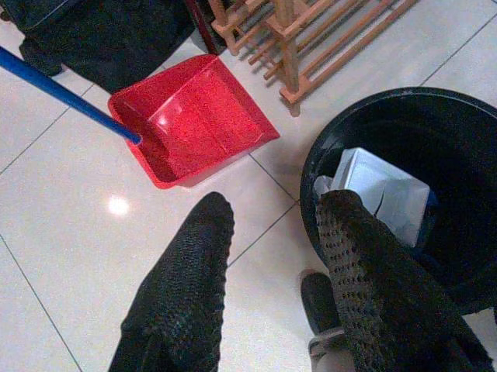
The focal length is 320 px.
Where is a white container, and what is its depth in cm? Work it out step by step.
Pixel: (386, 194)
Opposite edges: (338, 169), (422, 218)
Size in pixels = √((422 - 338)² + (218 - 169)²) = 97 px
Physical size ≈ 15.3 cm
Depth = focal length · physical size / size in pixels = 320 · 15.3 / 97 = 50.5 cm
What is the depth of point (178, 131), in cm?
73.1
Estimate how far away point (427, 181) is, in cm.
53.2
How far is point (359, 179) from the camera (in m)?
0.497
